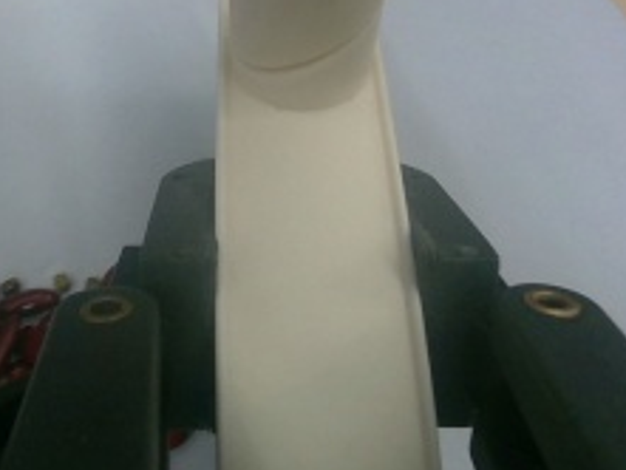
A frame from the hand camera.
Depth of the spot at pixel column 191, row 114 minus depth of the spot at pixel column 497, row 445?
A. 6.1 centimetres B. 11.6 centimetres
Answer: B
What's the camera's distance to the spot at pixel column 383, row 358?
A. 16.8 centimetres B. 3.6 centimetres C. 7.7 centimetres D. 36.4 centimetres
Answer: C
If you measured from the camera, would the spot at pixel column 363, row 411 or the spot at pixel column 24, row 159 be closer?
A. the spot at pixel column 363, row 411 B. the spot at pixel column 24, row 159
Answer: A
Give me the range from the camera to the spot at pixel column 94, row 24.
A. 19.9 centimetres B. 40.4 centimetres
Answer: A
